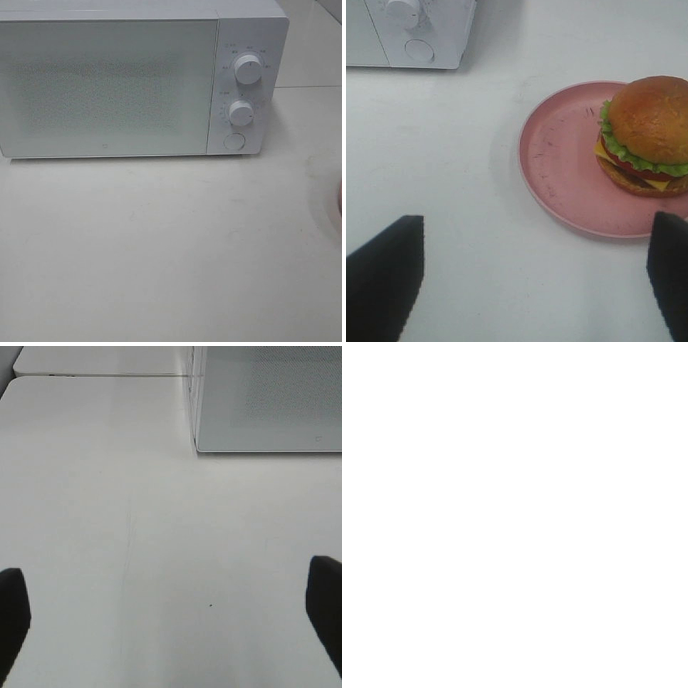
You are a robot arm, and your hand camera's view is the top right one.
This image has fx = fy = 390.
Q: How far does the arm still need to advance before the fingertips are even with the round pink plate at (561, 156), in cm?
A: 30.9 centimeters.
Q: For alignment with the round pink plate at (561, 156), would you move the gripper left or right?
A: Right.
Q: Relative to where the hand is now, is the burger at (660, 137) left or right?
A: Right.
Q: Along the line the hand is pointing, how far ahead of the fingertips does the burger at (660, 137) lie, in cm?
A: 23.0 centimeters.
